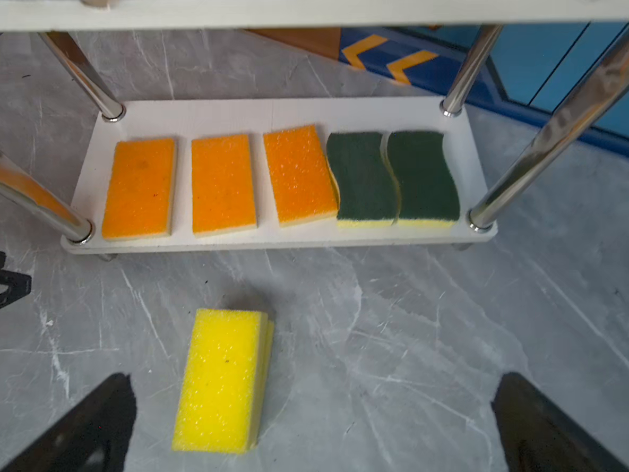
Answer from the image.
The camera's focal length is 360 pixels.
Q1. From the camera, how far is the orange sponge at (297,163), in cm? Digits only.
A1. 43.0

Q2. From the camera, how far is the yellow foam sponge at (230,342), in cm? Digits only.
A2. 36.2

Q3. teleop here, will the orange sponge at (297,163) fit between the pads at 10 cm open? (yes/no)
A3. Yes

